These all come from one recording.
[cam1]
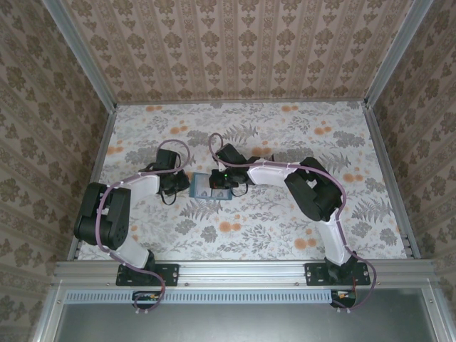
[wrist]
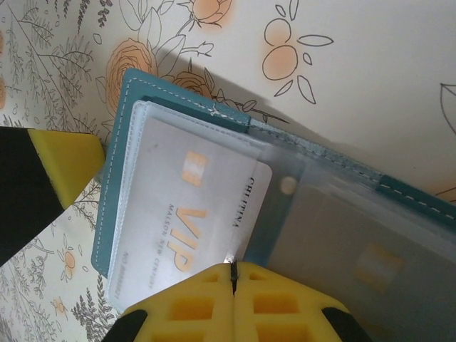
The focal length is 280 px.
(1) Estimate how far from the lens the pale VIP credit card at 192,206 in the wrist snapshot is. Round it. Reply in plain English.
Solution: The pale VIP credit card at 192,206 in the wrist snapshot lies at roughly 10 centimetres from the camera.
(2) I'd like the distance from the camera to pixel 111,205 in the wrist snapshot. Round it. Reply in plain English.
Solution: The range from the camera to pixel 111,205 in the wrist snapshot is 13 centimetres.
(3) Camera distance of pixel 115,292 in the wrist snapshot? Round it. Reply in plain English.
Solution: The estimated depth of pixel 115,292 in the wrist snapshot from the camera is 13 centimetres.
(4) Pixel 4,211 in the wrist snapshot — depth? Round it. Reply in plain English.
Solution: From the lens, pixel 4,211 in the wrist snapshot is about 10 centimetres away.
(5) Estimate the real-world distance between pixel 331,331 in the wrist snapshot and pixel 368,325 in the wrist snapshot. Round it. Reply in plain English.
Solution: Pixel 331,331 in the wrist snapshot and pixel 368,325 in the wrist snapshot are 3 centimetres apart.
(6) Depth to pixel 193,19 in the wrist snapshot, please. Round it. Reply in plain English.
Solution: Pixel 193,19 in the wrist snapshot sits 11 centimetres from the camera.
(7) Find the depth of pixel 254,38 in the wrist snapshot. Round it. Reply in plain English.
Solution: The camera depth at pixel 254,38 in the wrist snapshot is 10 centimetres.
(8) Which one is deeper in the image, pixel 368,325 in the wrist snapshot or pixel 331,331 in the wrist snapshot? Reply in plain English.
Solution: In terms of distance to the camera, between pixel 331,331 in the wrist snapshot and pixel 368,325 in the wrist snapshot the larger belongs to pixel 368,325 in the wrist snapshot.
